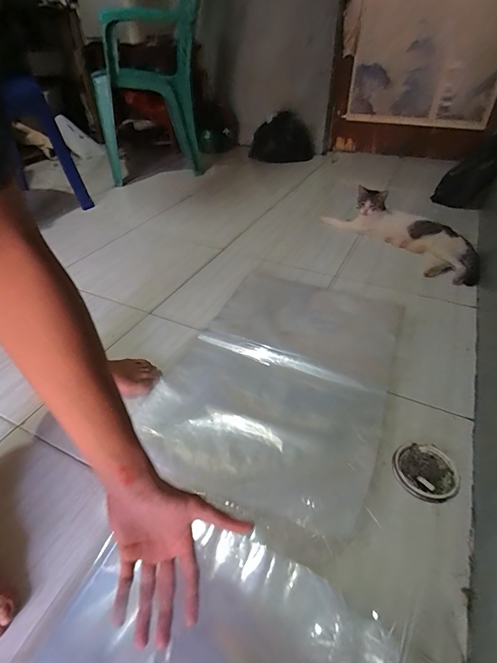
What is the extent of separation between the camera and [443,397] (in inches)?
27.50

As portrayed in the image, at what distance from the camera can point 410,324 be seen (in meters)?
0.85

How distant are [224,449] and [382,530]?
279 mm

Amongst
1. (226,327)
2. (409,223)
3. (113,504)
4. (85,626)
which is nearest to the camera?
(113,504)

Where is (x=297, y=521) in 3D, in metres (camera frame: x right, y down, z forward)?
(0.074, 0.287, 0.532)

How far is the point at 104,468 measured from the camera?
0.34 metres

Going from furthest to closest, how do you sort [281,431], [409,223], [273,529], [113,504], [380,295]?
1. [409,223]
2. [380,295]
3. [281,431]
4. [273,529]
5. [113,504]

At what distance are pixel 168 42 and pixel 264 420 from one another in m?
1.96

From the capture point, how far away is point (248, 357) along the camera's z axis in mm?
820

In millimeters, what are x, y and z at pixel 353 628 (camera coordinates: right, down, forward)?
(124, 350, 417)

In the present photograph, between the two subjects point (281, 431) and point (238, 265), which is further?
point (238, 265)

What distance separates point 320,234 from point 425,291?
504mm

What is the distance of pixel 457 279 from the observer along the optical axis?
102.5 cm

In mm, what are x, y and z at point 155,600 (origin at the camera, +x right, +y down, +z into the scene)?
(-99, 285, 373)

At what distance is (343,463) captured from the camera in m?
0.59

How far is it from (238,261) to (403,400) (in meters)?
0.74

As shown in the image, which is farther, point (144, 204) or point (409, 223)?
point (144, 204)

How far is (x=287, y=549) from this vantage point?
51.0 centimetres

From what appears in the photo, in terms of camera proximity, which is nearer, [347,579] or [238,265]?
[347,579]

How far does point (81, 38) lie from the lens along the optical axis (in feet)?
6.13

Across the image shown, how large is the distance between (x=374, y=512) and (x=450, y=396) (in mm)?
299

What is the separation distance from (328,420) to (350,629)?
0.31m

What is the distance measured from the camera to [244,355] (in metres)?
0.82
